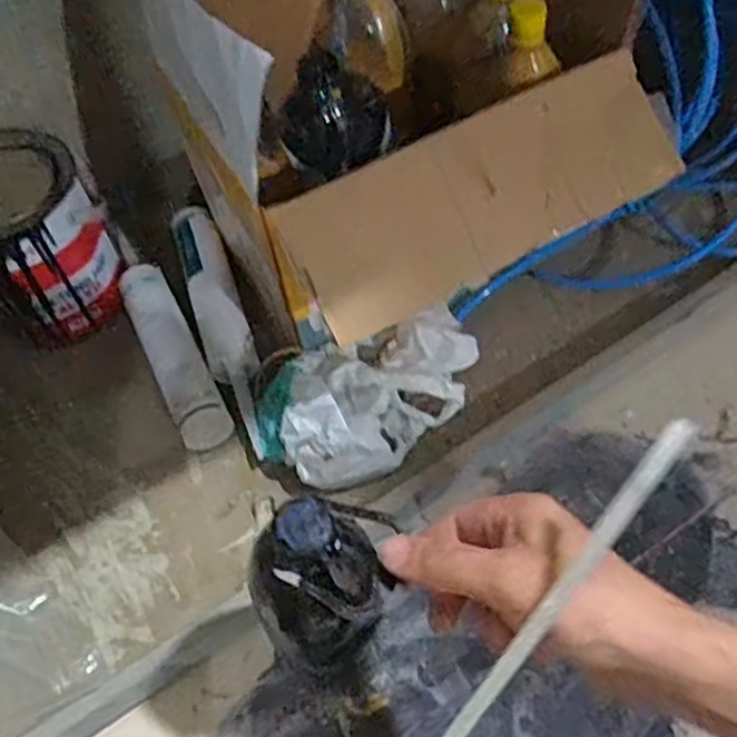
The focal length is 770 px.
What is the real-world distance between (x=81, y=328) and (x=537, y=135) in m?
0.49

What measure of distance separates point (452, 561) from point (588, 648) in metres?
0.07

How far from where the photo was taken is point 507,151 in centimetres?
61.7

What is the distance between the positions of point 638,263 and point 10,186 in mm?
639

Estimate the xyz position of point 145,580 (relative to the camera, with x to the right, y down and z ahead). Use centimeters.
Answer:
(-19.5, 18.5, 66.6)

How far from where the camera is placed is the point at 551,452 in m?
0.75

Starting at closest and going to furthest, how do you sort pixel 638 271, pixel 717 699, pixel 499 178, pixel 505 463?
pixel 717 699 < pixel 499 178 < pixel 505 463 < pixel 638 271

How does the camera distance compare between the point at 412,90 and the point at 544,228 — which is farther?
the point at 412,90

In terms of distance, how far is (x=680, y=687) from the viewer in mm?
309

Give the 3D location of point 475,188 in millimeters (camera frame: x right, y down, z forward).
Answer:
(86, -144, 617)

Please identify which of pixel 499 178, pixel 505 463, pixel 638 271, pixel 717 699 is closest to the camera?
pixel 717 699

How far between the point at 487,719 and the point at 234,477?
0.31m

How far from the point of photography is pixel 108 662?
24.48 inches

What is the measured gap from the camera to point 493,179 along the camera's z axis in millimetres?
617

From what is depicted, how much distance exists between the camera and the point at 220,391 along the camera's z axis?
74.1 centimetres

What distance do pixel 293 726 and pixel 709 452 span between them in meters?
0.46

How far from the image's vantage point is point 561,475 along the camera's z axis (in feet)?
2.44

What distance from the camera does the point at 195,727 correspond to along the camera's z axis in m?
0.63

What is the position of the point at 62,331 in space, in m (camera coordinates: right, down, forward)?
(-0.315, -0.038, 0.796)

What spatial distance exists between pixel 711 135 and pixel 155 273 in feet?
1.94

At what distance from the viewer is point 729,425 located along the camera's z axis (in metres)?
0.73

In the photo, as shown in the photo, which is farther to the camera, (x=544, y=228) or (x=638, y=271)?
(x=638, y=271)

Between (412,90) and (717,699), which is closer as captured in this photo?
(717,699)
